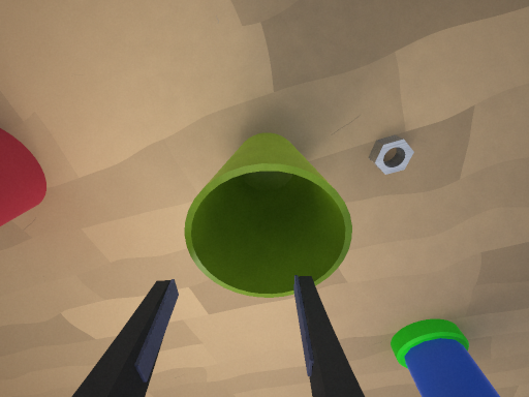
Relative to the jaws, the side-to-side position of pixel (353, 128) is 0.088m to the right.
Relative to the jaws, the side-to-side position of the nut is 0.125m to the right.
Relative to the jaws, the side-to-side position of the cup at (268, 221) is 0.019m to the right.
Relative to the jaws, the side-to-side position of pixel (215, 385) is 0.065m to the left.
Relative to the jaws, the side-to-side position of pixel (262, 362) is 0.014m to the right.
